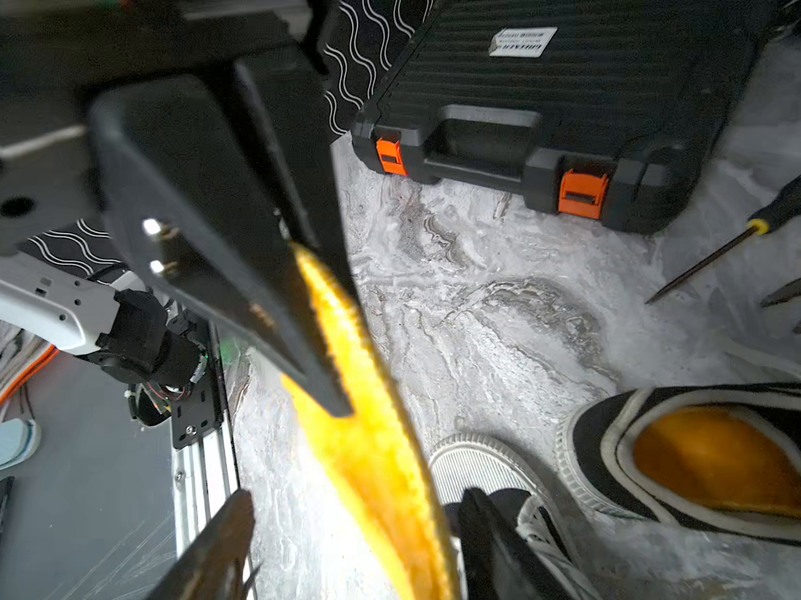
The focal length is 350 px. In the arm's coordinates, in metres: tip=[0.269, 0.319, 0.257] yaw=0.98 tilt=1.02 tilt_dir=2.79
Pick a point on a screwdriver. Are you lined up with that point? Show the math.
Screwdriver: pixel (770, 213)
Spot straight below the gripper: (466, 519)
Gap right in the image ≈ 0.271 m
Gap up in the image ≈ 0.206 m
Image right, in the arm's axes = (cos(yaw), sin(yaw)) = (cos(0.98), sin(0.98)) = (0.557, 0.830)
Image up, in the arm's axes = (-sin(yaw), cos(yaw)) = (-0.830, 0.557)
Move = gap right × image right + gap up × image up = 0.271 × (0.557, 0.830) + 0.206 × (-0.830, 0.557) = (-0.020, 0.340) m
Goal = tip + move = (0.269, 0.319) + (-0.020, 0.340) = (0.249, 0.659) m
Distance to move = √((-0.020)² + 0.340²) = 0.341 m
Lined up (within 0.02 m)? 0.341 ≥ 0.02, so no
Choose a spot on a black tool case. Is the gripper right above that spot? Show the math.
Black tool case: pixel (551, 109)
Spot straight below the gripper: (466, 519)
Gap right in the image ≈ 0.134 m
Gap up in the image ≈ 0.326 m
Image right, in the arm's axes = (cos(yaw), sin(yaw)) = (cos(0.98), sin(0.98)) = (0.557, 0.830)
Image up, in the arm's axes = (-sin(yaw), cos(yaw)) = (-0.830, 0.557)
Move = gap right × image right + gap up × image up = 0.134 × (0.557, 0.830) + 0.326 × (-0.830, 0.557) = (-0.196, 0.293) m
Goal = tip + move = (0.269, 0.319) + (-0.196, 0.293) = (0.073, 0.612) m
Distance to move = √((-0.196)² + 0.293²) = 0.353 m
Lined up (within 0.02 m)? 0.353 ≥ 0.02, so no
